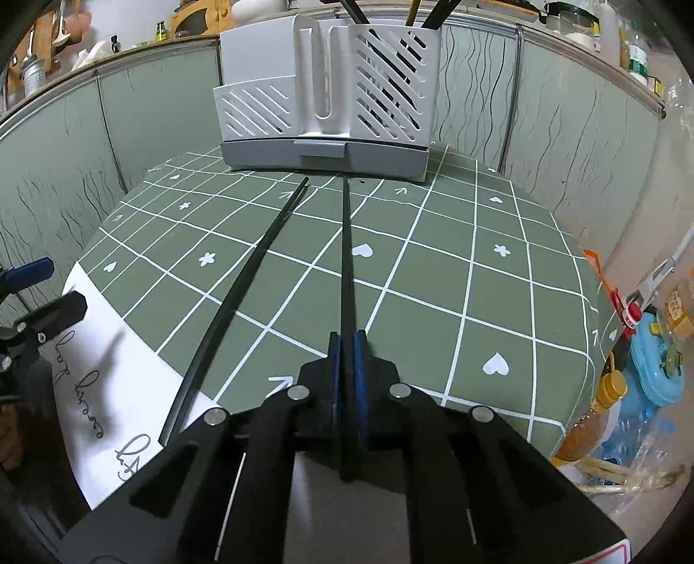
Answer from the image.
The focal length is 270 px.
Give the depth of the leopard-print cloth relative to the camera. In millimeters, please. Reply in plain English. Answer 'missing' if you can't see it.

missing

